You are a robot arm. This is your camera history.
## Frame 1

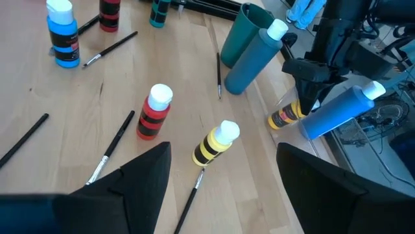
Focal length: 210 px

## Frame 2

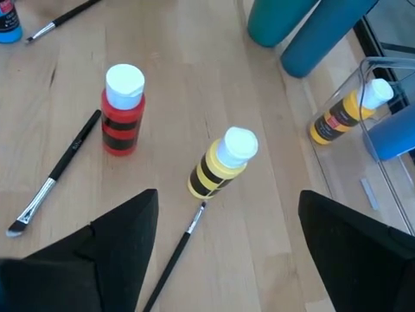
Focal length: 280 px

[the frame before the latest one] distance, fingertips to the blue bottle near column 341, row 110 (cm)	37.2
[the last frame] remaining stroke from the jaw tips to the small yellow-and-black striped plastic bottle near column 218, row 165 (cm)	11.0
